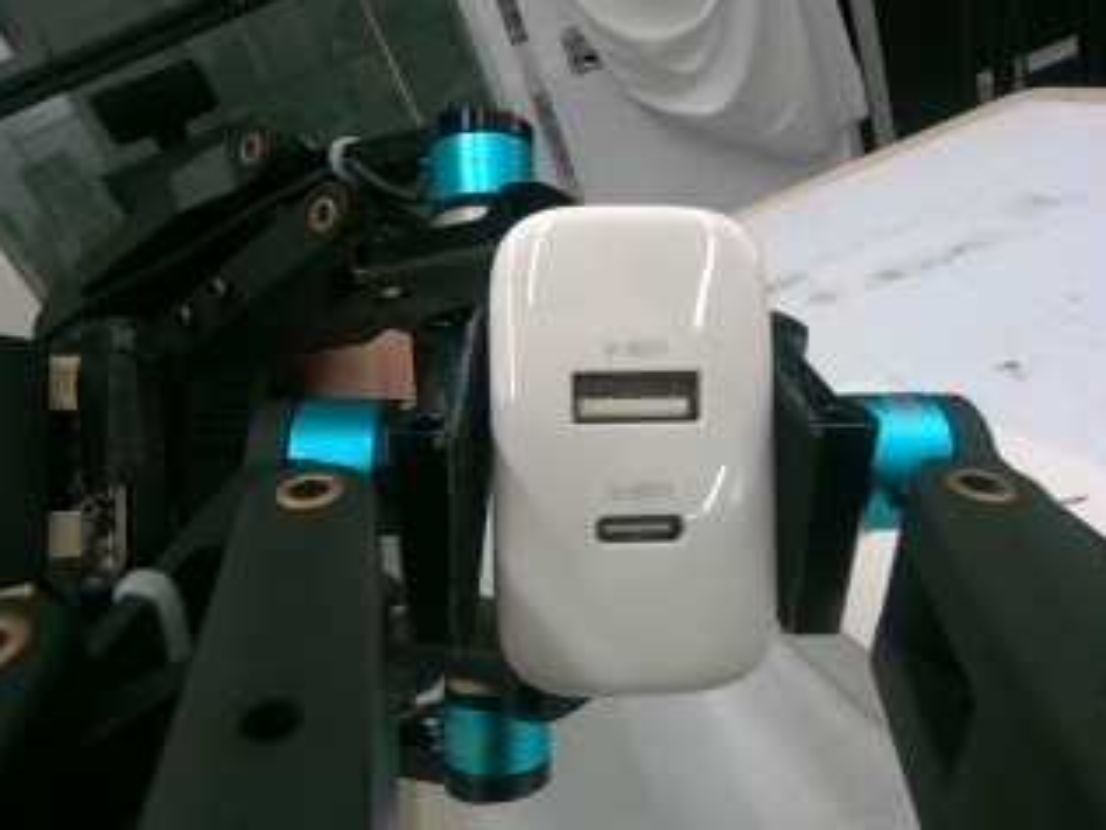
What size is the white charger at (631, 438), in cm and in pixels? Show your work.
Real span ~ 5.5 cm
Edge pixels: (631, 208), (631, 691)
Span in the image = 691 - 208 = 483 px
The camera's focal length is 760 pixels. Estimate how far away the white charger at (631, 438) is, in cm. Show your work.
Distance from the camera = focal length * real span / span in the image = 760 * 5.5 / 483 = 8.7 cm
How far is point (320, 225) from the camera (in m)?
0.11
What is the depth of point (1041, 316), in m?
0.32
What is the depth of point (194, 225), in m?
0.13
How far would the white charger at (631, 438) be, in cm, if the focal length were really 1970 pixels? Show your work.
Distance from the camera = focal length * real span / span in the image = 1970 * 5.5 / 483 = 22.4 cm
